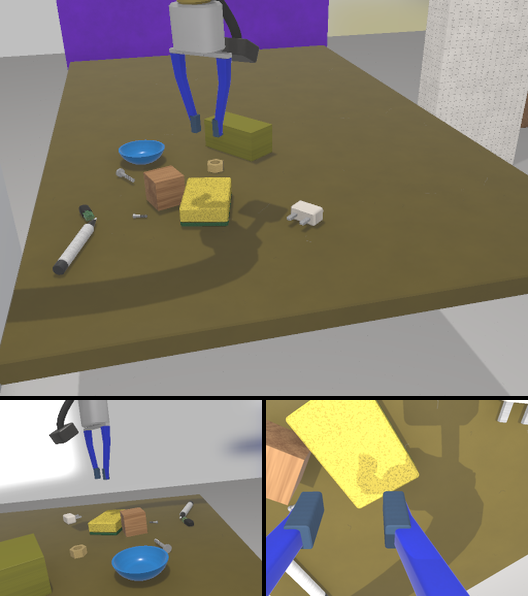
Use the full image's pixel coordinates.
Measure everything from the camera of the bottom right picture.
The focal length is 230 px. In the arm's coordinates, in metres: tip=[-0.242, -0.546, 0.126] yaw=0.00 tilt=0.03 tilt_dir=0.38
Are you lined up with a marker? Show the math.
Marker: at (307, 583)
Where the gripper would land: (358, 440)
Error right in the picture ≈ -0.072 m
Error up in the picture ≈ -0.192 m
Picture right, in the arm's axes = (cos(yaw), sin(yaw)) = (cos(0.00), sin(0.00)) = (1.000, 0.000)
Picture up, in the arm's axes = (-sin(yaw), cos(yaw)) = (0.000, 1.000)
Move = error right · picture right + error up · picture up = -0.072 · (1.000, 0.000) + (-0.192) · (0.000, 1.000) = (-0.072, -0.192) m
New position = tip + move = (-0.242, -0.546) + (-0.072, -0.192) = (-0.314, -0.738) m
Length of the move = √((-0.072)² + (-0.192)²) = 0.205 m
Lined up (within 0.02 m)? 0.205 ≥ 0.02, so no
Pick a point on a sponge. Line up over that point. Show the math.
Sponge: at (354, 440)
Where the gripper would land: (358, 440)
Error right in the picture ≈ -0.003 m
Error up in the picture ≈ 0.001 m
Picture right, in the arm's axes = (cos(yaw), sin(yaw)) = (cos(0.00), sin(0.00)) = (1.000, 0.000)
Picture up, in the arm's axes = (-sin(yaw), cos(yaw)) = (0.000, 1.000)
Move = error right · picture right + error up · picture up = -0.003 · (1.000, 0.000) + 0.001 · (0.000, 1.000) = (-0.003, 0.001) m
New position = tip + move = (-0.242, -0.546) + (-0.003, 0.001) = (-0.245, -0.545) m
Length of the move = √((-0.003)² + 0.001²) = 0.003 m
Lined up before moving (within 0.02 m)? 0.003 < 0.02, so yes
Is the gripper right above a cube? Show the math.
Cube: at (270, 462)
Where the gripper would land: (358, 440)
Error right in the picture ≈ -0.066 m
Error up in the picture ≈ -0.010 m
Picture right, in the arm's axes = (cos(yaw), sin(yaw)) = (cos(0.00), sin(0.00)) = (1.000, 0.000)
Picture up, in the arm's axes = (-sin(yaw), cos(yaw)) = (0.000, 1.000)
Move = error right · picture right + error up · picture up = -0.066 · (1.000, 0.000) + (-0.010) · (0.000, 1.000) = (-0.066, -0.010) m
New position = tip + move = (-0.242, -0.546) + (-0.066, -0.010) = (-0.308, -0.556) m
Length of the move = √((-0.066)² + (-0.010)²) = 0.067 m
Lined up (within 0.02 m)? 0.067 ≥ 0.02, so no
